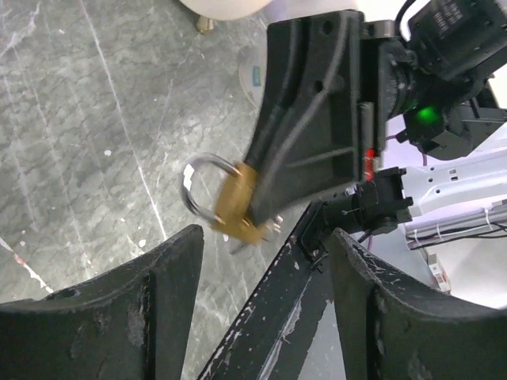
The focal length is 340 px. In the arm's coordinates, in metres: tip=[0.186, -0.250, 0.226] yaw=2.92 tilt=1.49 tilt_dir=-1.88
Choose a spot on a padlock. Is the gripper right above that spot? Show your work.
Padlock: at (237, 207)
Where the gripper would land: (79, 309)
Error right in the picture ≈ -0.002 m
Error up in the picture ≈ 0.019 m
Picture right, in the arm's axes = (cos(yaw), sin(yaw)) = (cos(2.92), sin(2.92)) = (-0.976, 0.220)
Picture up, in the arm's axes = (-sin(yaw), cos(yaw)) = (-0.220, -0.976)
Move = error right × picture right + error up × picture up = -0.002 × (-0.976, 0.220) + 0.019 × (-0.220, -0.976) = (-0.002, -0.019) m
Target = tip + move = (0.186, -0.250) + (-0.002, -0.019) = (0.184, -0.269) m
Length of the move = √((-0.002)² + (-0.019)²) = 0.019 m
Lined up (within 0.02 m)? 0.019 < 0.02, so yes
